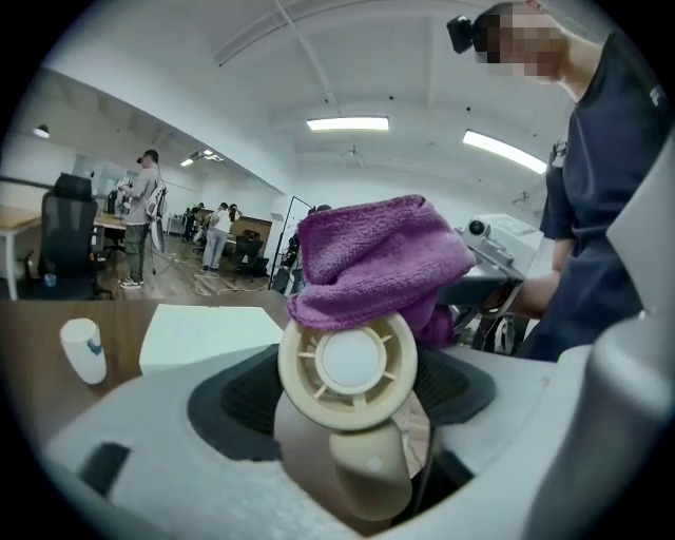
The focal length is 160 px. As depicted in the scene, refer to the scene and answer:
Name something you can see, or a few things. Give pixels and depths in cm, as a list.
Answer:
- cloth [374,259]: 7.2 cm
- fan [348,364]: 6.5 cm

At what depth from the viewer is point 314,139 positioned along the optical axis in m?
2.881

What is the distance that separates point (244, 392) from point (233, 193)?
5481mm

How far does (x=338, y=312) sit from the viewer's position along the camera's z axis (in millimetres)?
72

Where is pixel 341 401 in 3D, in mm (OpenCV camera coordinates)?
(-1, 64, 62)

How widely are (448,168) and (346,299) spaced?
356.4 centimetres

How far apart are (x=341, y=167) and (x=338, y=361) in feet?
13.303

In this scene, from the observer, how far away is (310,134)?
2740mm

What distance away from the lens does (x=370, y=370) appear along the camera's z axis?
0.208 feet

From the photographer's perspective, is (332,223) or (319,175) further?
(319,175)

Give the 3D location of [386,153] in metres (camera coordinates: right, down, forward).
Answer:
(0.863, -2.269, 2.738)

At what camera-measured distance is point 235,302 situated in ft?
1.942

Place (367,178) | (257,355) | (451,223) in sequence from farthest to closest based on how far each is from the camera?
1. (367,178)
2. (451,223)
3. (257,355)

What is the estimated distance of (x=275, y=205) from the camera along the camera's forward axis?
367.2 centimetres

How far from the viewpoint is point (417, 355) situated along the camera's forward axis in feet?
0.220

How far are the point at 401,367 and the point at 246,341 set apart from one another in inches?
14.85

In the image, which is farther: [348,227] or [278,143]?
[278,143]

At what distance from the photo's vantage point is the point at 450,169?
7.782ft
